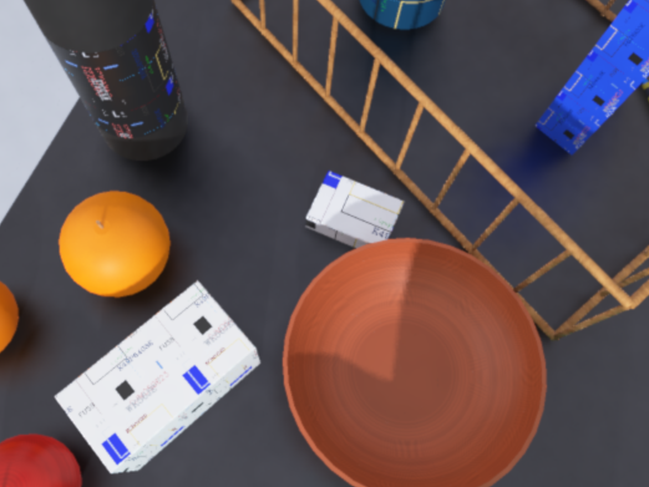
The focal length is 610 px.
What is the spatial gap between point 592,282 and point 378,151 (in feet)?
0.67

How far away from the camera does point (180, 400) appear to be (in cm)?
38.5

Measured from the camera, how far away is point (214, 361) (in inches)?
15.50

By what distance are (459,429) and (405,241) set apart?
0.14 meters

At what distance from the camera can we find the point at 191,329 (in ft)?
1.31

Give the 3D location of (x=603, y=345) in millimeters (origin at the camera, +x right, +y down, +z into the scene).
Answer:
(219, 80, 488)

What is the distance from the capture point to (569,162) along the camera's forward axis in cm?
54.0

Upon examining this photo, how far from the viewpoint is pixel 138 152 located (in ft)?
1.65

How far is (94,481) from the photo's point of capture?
433mm

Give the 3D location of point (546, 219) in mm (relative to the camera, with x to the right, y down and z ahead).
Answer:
(140, -15, 391)

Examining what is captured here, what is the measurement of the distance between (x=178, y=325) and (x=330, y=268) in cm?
11.7

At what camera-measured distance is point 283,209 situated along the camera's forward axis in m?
0.51

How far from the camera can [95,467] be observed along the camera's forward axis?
1.432 ft

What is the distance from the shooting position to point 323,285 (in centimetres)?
45.3

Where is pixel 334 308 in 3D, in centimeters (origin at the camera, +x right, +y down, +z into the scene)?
(0.7, 5.0, 46.8)
